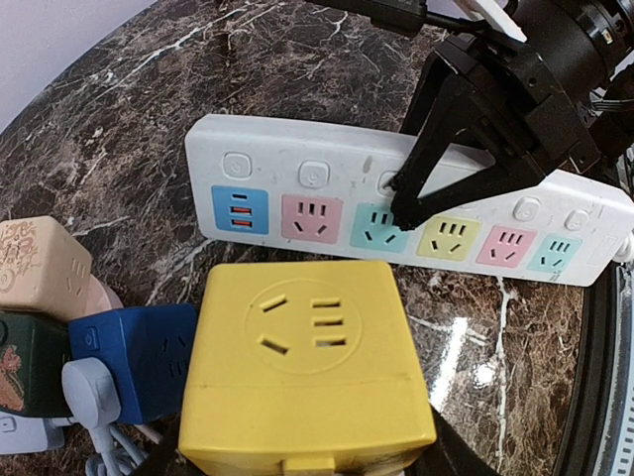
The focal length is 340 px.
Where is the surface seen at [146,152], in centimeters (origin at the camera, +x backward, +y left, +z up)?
(-29.6, 15.7, 8.4)

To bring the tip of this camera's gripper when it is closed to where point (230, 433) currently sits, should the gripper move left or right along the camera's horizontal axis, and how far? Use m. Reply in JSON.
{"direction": "left", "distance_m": 0.019}

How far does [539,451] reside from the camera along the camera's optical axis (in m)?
0.195

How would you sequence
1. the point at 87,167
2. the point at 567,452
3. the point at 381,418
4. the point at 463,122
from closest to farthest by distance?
the point at 381,418
the point at 463,122
the point at 567,452
the point at 87,167

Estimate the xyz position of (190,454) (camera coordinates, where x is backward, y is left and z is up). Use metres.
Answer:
(-0.062, 0.026, -0.048)

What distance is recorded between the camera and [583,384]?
22.1cm

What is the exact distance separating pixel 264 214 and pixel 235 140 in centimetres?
4.9

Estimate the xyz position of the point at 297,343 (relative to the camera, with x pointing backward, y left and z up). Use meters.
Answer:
(-0.083, 0.003, -0.026)

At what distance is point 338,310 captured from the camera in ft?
0.300

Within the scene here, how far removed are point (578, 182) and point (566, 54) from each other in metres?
0.090

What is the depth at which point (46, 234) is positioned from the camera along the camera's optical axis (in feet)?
0.523

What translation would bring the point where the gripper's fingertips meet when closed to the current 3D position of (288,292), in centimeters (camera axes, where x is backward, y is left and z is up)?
(-0.4, 0.8, 3.9)

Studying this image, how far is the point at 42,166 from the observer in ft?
0.927

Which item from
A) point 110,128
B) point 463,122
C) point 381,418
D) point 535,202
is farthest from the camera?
point 110,128

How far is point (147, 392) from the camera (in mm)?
141

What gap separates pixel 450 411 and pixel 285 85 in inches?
13.77

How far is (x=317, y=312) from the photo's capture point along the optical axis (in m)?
0.091

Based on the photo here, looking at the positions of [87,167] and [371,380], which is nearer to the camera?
[371,380]

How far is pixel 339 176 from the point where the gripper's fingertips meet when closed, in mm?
121

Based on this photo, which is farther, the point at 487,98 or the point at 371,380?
the point at 487,98

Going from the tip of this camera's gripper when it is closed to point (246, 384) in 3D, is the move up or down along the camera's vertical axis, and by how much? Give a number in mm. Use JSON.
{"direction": "up", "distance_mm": 21}

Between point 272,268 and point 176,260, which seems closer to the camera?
point 272,268

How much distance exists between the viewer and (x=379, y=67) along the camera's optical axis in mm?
381

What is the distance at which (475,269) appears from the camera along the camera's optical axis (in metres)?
0.204

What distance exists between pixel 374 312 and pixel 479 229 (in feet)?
0.418

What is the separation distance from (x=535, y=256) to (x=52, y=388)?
0.306 m

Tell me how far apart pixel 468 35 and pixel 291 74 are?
25.9 cm
